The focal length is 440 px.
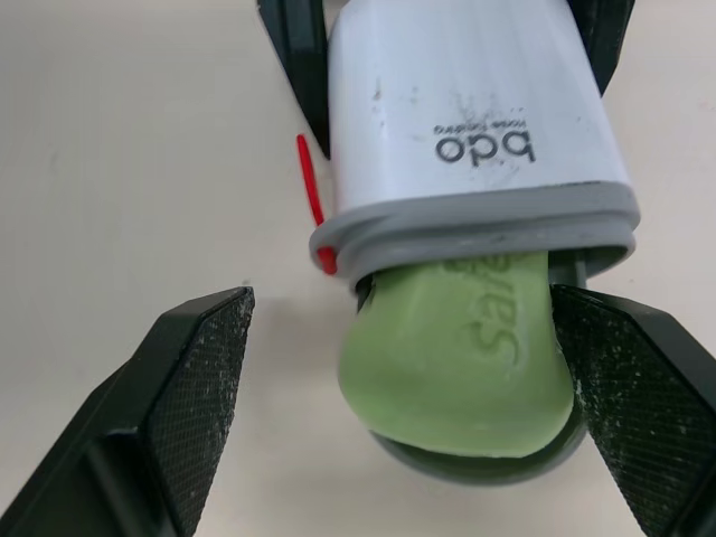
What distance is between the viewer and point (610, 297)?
0.287 ft

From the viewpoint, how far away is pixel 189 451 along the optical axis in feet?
0.217

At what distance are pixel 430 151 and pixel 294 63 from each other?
4.1 cm

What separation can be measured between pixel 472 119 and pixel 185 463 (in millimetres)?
81

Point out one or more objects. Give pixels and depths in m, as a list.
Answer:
- rigid soap case [470, 112]: 0.090 m
- likely slippery soap [464, 358]: 0.082 m

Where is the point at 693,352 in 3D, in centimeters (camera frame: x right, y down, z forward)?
(4.9, 1.2, 6.4)

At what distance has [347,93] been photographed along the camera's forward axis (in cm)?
9.6

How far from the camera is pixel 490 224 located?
83mm

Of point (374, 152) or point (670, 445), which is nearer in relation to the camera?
point (670, 445)

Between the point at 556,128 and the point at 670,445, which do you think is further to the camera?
the point at 556,128

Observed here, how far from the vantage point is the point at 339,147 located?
9.6cm

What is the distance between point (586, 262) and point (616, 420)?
0.037 metres

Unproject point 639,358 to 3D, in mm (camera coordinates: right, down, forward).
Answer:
(44, 14, 68)

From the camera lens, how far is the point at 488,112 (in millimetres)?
90

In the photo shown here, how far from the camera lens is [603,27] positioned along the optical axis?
10.3cm

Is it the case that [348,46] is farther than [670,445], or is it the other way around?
[348,46]

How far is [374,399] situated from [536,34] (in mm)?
87

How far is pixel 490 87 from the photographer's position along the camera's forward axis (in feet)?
0.303
